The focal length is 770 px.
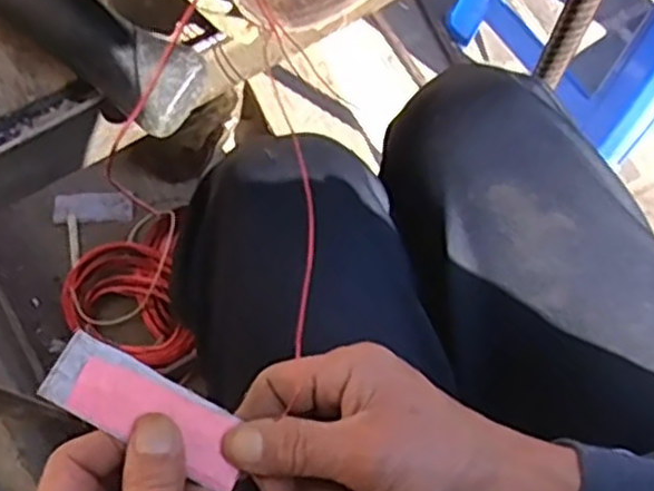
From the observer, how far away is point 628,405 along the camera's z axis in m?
0.454

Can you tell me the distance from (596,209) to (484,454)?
0.646ft

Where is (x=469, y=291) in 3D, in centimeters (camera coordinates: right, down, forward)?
(8.8, 2.9, 48.1)

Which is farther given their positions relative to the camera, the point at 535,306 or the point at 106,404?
the point at 535,306

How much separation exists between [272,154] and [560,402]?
23.2 cm

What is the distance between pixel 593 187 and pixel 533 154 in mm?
42

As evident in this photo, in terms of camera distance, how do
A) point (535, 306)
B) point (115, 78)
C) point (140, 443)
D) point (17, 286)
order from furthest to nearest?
point (17, 286) > point (535, 306) > point (140, 443) > point (115, 78)

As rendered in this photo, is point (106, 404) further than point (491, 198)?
No

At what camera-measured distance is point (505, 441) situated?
1.136 ft

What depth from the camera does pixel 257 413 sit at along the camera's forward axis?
1.160 feet

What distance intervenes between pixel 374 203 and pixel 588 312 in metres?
0.145

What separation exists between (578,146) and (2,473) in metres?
0.550

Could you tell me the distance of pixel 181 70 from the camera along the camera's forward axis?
286mm

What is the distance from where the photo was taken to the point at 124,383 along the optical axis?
1.097 feet

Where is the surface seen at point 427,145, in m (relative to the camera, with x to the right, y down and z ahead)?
(0.062, -0.062, 0.486)

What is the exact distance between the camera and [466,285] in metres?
0.481

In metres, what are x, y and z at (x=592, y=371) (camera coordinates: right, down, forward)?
(0.156, 0.075, 0.456)

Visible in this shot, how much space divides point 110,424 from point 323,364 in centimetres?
9.8

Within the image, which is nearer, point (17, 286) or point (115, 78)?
point (115, 78)

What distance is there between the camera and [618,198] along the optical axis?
483 millimetres

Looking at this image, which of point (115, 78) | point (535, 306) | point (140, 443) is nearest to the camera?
point (115, 78)

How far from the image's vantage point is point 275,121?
0.927 metres

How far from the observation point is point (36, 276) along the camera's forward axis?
3.063 ft
